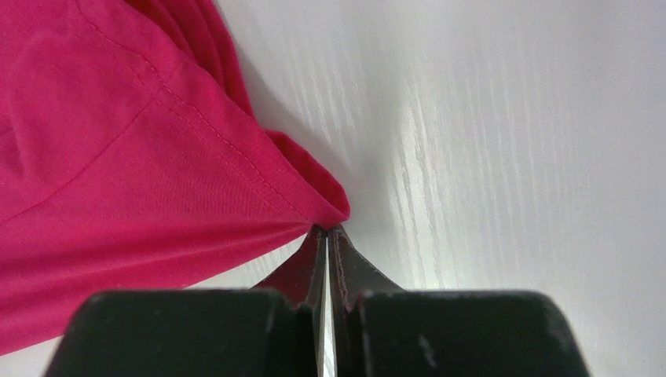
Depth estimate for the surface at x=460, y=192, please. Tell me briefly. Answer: 14.5 centimeters, roughly.
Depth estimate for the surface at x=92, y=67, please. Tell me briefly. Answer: 12.6 centimeters, roughly.
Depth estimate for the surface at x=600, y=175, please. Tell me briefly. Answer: 13.9 centimeters, roughly.
